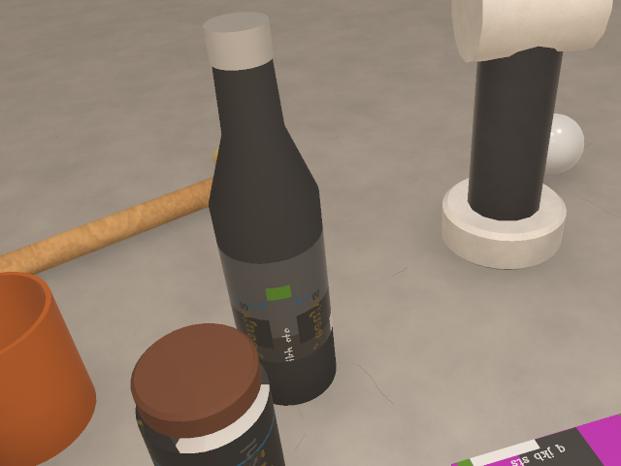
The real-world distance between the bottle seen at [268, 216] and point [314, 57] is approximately 64.4 cm.
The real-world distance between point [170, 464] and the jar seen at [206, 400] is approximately 3.8 cm.
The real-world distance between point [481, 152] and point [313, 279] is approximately 18.5 cm.
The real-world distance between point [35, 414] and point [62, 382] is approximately 2.2 cm.
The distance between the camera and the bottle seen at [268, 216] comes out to 30.3 cm.
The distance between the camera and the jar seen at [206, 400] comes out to 25.2 cm.
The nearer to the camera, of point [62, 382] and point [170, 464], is point [170, 464].
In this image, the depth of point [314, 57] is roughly 89.5 cm.
